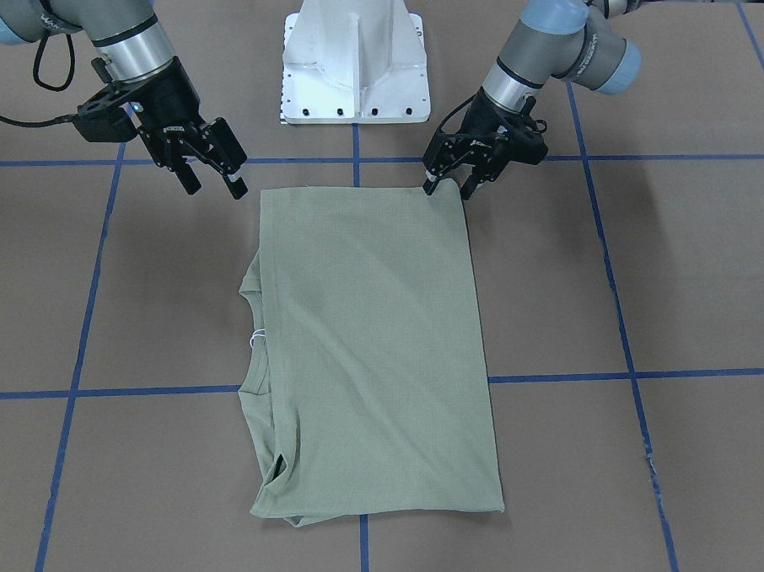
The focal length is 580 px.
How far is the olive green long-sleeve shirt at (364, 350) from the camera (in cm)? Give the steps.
Endpoints: (244, 359), (483, 341)
True size: about 35.0 cm
Size in the image = sqrt((483 - 244)^2 + (359 - 341)^2) = 240 px
Distance from the camera = focal length * true size / size in the image = 580 * 35.0 / 240 = 84.6 cm
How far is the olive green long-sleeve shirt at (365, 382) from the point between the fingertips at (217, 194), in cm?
32.4
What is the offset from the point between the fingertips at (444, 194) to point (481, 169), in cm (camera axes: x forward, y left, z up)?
-4.1, -5.5, 3.0
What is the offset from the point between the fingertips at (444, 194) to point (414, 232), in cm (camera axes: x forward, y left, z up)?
-2.7, 5.0, -6.7
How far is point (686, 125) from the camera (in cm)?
106.5
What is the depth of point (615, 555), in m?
0.75
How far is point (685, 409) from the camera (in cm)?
84.2
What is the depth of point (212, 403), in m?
0.81
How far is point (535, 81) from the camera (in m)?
0.78
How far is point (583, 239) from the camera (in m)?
0.96
